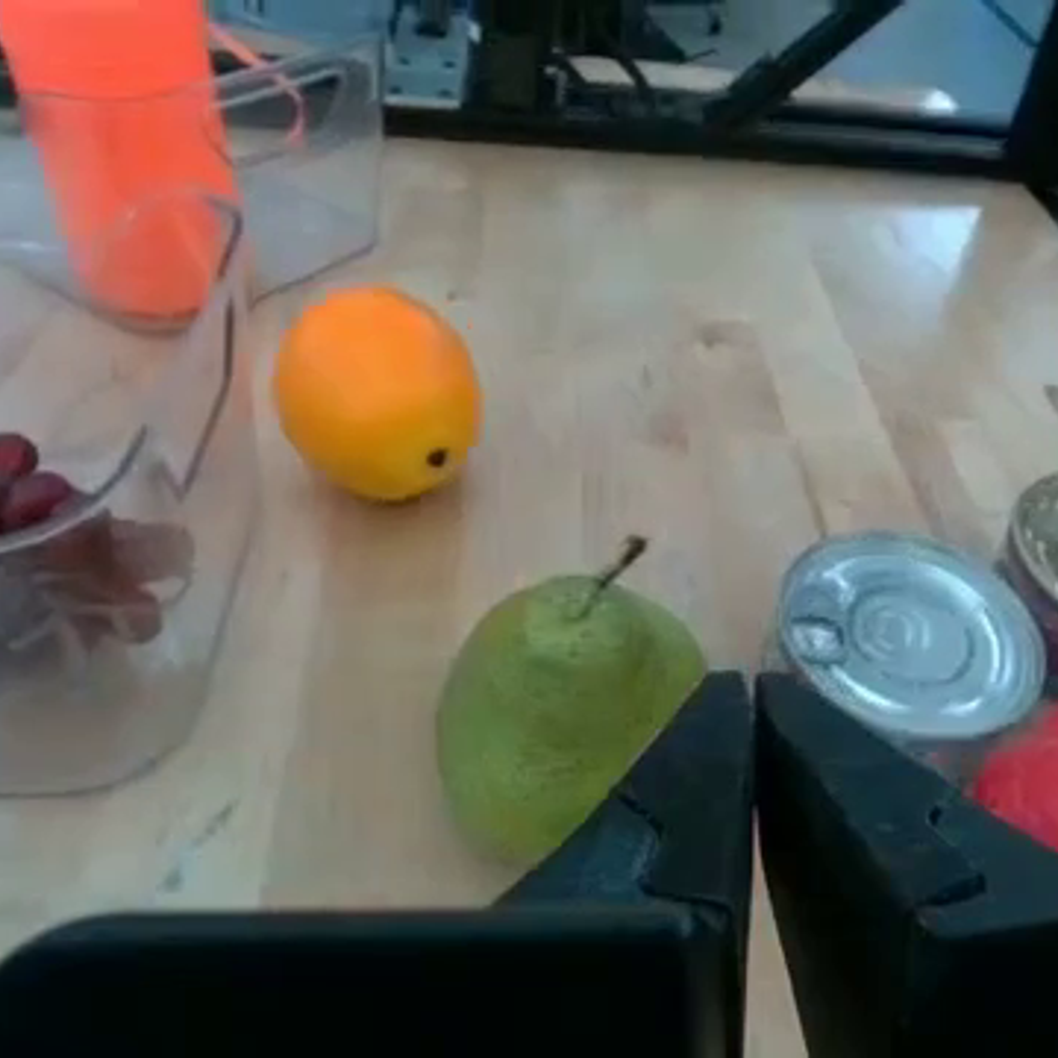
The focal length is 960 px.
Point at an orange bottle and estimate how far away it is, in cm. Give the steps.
Location: (110, 57)
Opposite edges: (43, 166), (223, 134)
Span in the image = √((223 - 43)² + (166 - 134)²) = 183 px
True span ≈ 7.1 cm
Depth = focal length · true span / span in the image = 960 · 7.1 / 183 = 37.2 cm
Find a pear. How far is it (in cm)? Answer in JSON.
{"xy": [580, 665], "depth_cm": 24.0}
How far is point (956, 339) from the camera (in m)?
0.50
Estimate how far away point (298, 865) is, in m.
0.26
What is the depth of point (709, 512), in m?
0.38
